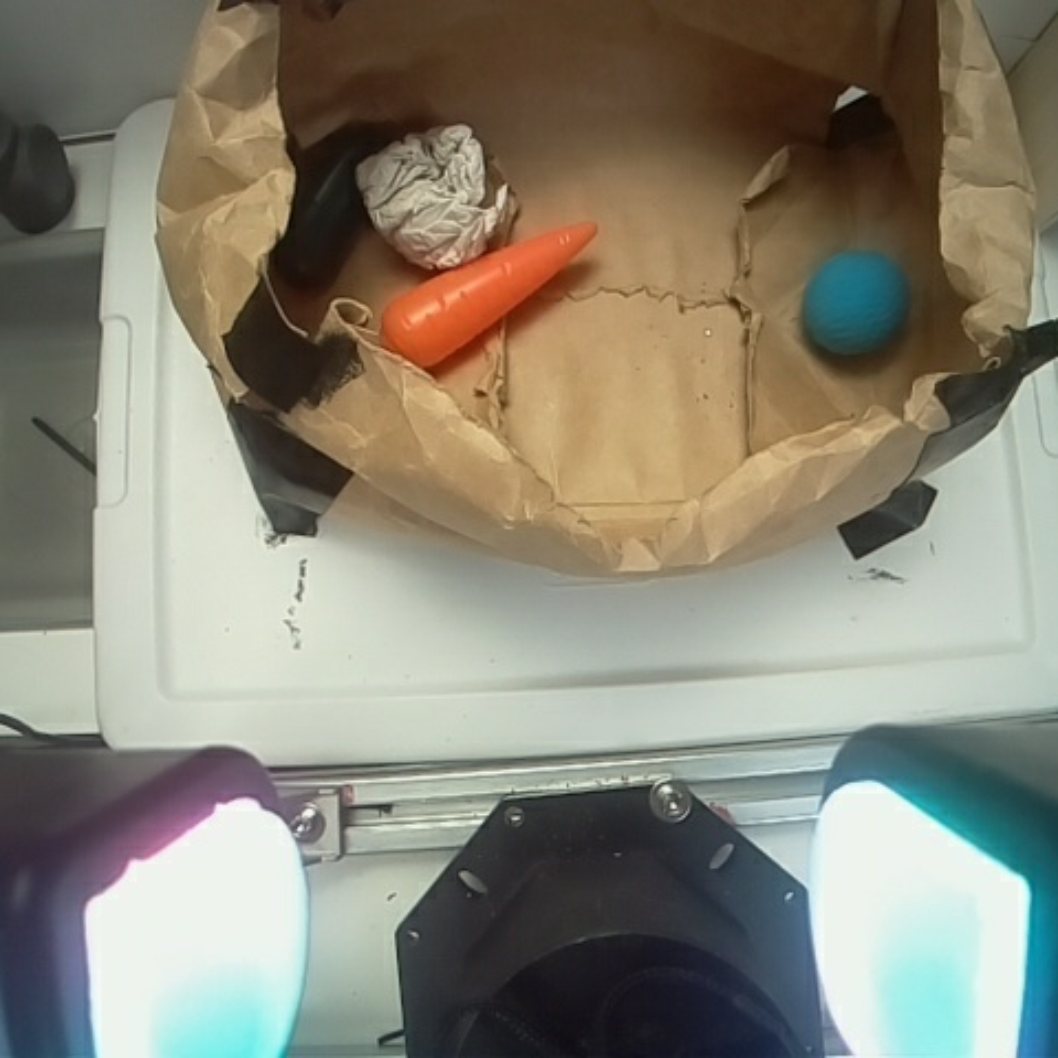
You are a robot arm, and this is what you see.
check: width of the crumpled white paper wad < 11 cm? Reply YES or NO.
=> YES
What's the camera depth reading for the crumpled white paper wad? Reply in plain English.
=> I'd estimate 28.0 cm.
What is the direct line distance between the white plastic lid at column 583, row 642 and the orange toy carrot at column 492, row 292? Reply in plain English.
=> Around 14.5 cm, point to point.
Give me the depth of the blue ball. Reply in plain English.
=> Close to 27.2 cm.
